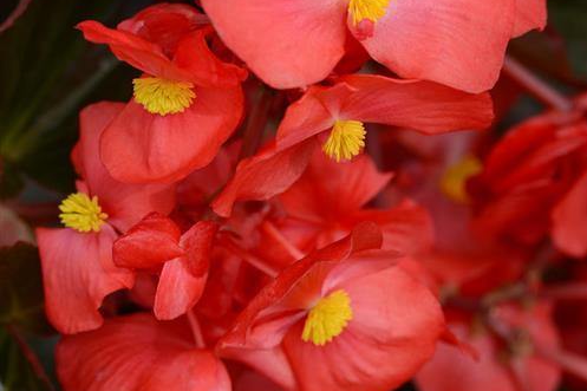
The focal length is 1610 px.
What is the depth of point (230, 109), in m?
0.213
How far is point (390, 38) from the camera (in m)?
0.212
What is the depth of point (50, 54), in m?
0.259
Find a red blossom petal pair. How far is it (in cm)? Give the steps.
Pixel: (338, 324)
Edge pixels: (224, 354), (432, 298)
Span in pixels = √((432 - 224)² + (354 - 298)²) = 215 px
Real span ≈ 3.1 cm
Distance = focal length · real span / span in pixels = 1610 · 3.1 / 215 = 23.2 cm
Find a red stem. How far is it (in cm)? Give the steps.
Pixel: (535, 85)
Edge pixels: (504, 63), (569, 110)
Span in pixels = √((569 - 504)² + (110 - 63)²) = 80 px
Real span ≈ 1.4 cm
Distance = focal length · real span / span in pixels = 1610 · 1.4 / 80 = 28.2 cm
